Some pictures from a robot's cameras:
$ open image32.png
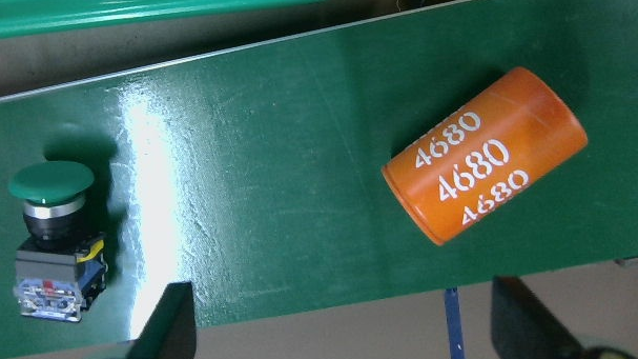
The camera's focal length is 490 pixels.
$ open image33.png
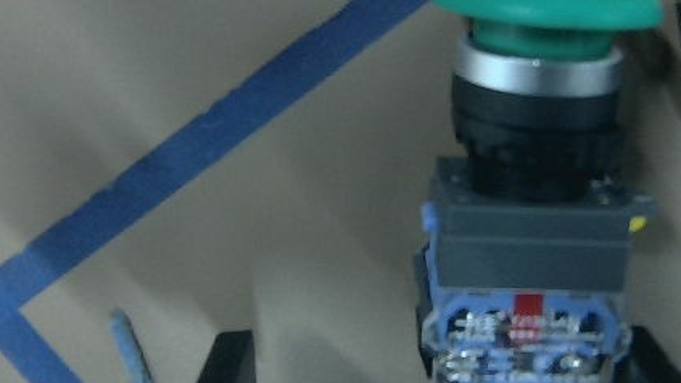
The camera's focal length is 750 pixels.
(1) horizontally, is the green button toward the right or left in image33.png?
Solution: Right.
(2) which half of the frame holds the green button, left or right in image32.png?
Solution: Left.
